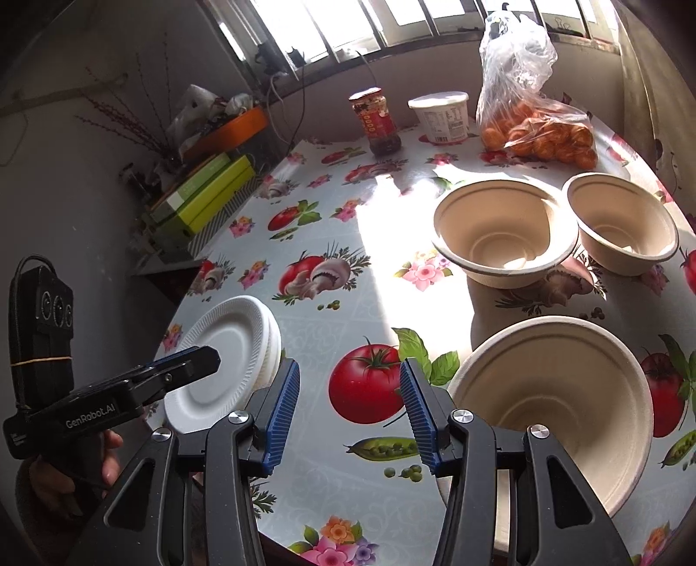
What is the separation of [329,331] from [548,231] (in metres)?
0.23

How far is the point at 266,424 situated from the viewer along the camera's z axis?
73 millimetres

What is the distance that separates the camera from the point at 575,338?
0.375 ft

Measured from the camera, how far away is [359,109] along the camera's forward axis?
1.350 feet

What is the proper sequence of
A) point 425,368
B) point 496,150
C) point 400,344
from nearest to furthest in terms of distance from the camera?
point 425,368
point 400,344
point 496,150

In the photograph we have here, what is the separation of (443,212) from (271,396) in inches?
8.22

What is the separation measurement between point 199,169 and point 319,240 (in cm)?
49.5

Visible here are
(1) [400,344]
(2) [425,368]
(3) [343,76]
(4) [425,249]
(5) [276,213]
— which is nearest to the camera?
(2) [425,368]

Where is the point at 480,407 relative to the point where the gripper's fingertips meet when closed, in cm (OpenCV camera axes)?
(7.7, 2.9, 0.4)

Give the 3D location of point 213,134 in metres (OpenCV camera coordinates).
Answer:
(-0.381, -0.459, 0.589)

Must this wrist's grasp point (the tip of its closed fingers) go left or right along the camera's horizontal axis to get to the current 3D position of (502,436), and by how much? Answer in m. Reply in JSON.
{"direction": "right", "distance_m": 0.047}

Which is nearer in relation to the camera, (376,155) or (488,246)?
(488,246)

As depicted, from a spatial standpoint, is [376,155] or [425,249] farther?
[376,155]

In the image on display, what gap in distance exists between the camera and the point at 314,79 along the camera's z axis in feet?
1.86

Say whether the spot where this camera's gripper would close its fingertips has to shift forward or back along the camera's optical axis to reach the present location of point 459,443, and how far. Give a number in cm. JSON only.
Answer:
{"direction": "back", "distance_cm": 6.1}

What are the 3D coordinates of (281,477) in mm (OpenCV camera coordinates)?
(-52, 142, 171)

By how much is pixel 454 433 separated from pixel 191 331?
1.113ft

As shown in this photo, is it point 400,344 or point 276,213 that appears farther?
point 276,213

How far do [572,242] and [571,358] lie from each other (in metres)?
0.08

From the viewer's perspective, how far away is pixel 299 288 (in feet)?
1.01

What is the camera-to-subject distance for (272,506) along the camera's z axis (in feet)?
0.51

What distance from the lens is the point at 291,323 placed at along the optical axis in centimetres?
27.7

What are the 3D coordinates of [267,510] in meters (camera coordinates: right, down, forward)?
(-0.062, 0.167, 0.153)

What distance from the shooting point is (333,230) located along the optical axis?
36.0 centimetres

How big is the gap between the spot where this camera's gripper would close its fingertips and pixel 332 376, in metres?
0.09

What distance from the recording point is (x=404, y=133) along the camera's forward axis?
53.5cm

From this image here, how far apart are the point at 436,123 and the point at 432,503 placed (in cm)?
52.7
